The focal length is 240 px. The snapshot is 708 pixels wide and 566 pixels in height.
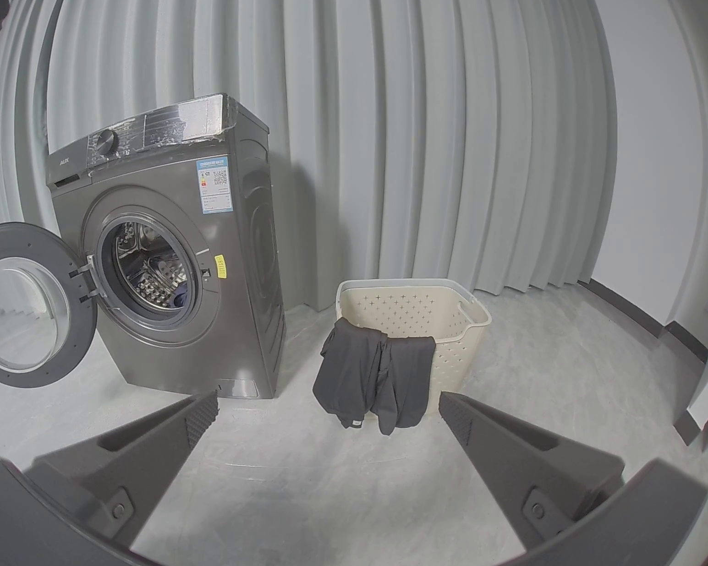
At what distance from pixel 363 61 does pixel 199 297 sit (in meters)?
1.038

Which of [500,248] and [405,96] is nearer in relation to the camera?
[405,96]

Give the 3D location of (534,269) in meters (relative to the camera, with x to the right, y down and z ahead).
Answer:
(1.175, -0.078, 1.364)

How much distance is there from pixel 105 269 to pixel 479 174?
4.935 feet

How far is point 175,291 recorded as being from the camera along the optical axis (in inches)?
25.98

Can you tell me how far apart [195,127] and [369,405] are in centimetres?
70.5

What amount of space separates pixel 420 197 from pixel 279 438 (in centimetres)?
110.1

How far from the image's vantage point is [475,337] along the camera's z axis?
557mm

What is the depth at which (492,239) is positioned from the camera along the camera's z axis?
48.04 inches

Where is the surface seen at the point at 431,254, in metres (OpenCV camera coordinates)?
(0.395, -0.143, 1.185)

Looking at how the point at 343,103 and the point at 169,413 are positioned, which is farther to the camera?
the point at 343,103

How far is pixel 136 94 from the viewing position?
0.577 m

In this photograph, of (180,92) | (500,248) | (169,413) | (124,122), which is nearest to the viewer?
(169,413)

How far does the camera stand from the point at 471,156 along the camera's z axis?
100.2 cm

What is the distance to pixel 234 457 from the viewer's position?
1.675 feet

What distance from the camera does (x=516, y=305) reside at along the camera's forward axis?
4.373 ft

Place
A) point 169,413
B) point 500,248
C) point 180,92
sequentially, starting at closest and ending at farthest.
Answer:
point 169,413
point 180,92
point 500,248

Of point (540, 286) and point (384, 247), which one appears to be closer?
point (384, 247)

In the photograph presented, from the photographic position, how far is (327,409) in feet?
1.865

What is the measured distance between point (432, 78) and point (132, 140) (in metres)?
1.119

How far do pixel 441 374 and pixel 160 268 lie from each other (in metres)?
1.034

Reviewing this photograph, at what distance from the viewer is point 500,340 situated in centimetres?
103.6

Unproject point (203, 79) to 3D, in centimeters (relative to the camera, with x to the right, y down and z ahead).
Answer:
(-59.1, -84.3, 65.7)
